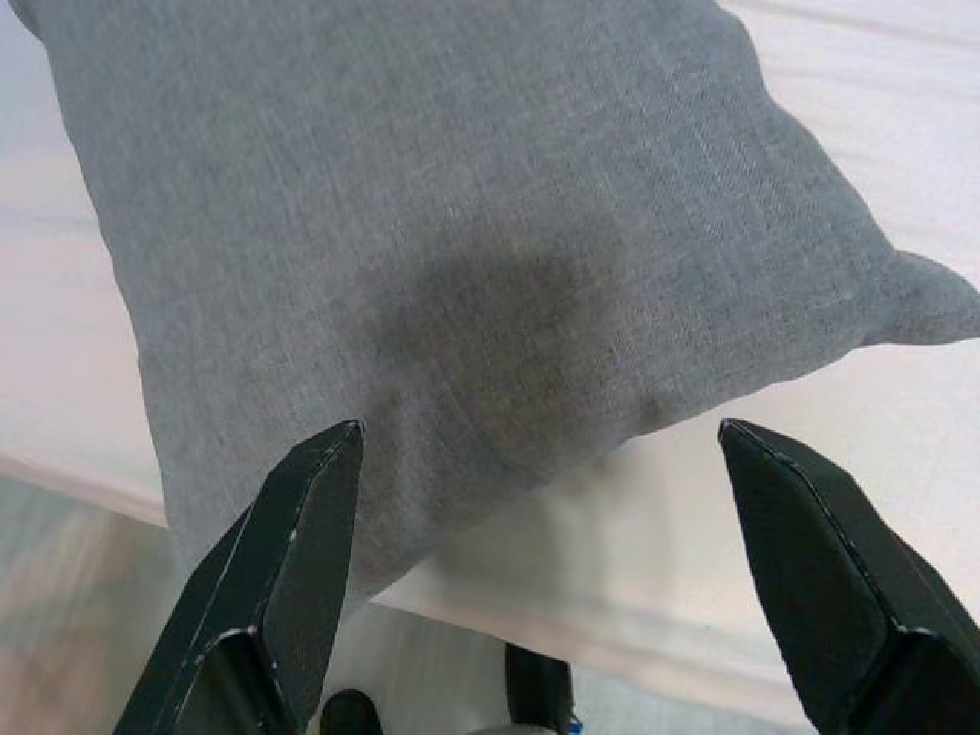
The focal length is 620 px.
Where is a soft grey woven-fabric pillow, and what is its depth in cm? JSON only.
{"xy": [509, 233], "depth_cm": 16.4}
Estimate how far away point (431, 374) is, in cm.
17.0
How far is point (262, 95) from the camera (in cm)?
18.9
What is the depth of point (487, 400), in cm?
16.7
